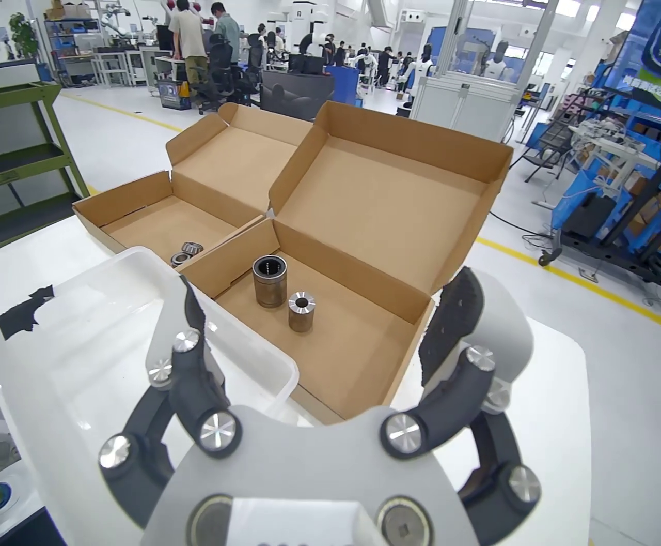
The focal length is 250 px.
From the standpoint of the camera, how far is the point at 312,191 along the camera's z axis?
1.493ft

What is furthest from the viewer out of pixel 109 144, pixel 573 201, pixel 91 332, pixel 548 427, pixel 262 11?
pixel 262 11

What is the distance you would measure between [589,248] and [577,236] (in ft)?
0.367

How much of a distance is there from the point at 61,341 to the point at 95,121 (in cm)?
368.9

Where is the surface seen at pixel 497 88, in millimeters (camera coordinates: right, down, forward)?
(1551, -1554, 2068)

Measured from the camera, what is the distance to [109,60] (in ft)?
12.232

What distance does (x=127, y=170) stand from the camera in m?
1.846

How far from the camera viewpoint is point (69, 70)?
3.543m

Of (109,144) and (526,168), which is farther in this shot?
(526,168)

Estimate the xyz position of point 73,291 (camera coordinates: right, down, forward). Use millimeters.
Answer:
(-312, 36, 289)

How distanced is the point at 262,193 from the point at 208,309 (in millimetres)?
293

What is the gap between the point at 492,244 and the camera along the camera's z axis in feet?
5.561

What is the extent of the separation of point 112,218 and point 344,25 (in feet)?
17.964

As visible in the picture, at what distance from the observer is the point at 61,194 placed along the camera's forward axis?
1.333 metres

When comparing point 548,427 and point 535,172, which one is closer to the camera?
point 548,427

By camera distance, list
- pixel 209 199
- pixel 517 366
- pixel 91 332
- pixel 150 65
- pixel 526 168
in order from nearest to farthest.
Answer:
pixel 517 366 < pixel 91 332 < pixel 209 199 < pixel 526 168 < pixel 150 65

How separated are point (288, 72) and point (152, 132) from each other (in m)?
1.827

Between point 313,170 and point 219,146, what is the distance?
0.309 m

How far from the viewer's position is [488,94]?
2.123 meters

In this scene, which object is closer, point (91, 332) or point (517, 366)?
point (517, 366)

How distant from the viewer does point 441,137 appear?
37.1 centimetres

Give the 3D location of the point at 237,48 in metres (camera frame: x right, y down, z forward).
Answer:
(-1.115, -2.751, 3.024)

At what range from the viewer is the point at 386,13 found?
13.828 ft
